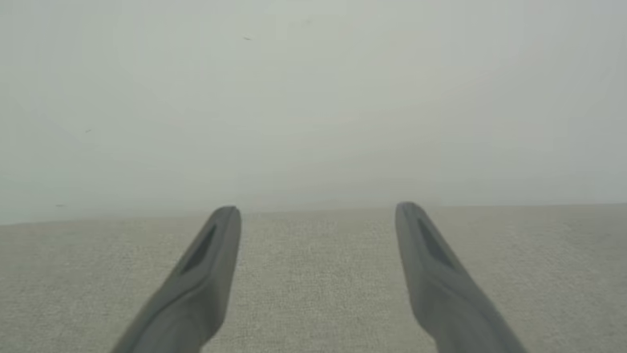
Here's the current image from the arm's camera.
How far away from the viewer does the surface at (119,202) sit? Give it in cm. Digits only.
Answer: 58.4
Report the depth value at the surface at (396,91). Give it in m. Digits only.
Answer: 0.550
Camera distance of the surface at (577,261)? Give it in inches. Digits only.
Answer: 13.6
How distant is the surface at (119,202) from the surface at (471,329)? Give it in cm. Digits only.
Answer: 60.3
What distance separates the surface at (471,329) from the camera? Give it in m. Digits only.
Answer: 0.066
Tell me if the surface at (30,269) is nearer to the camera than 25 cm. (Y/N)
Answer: N
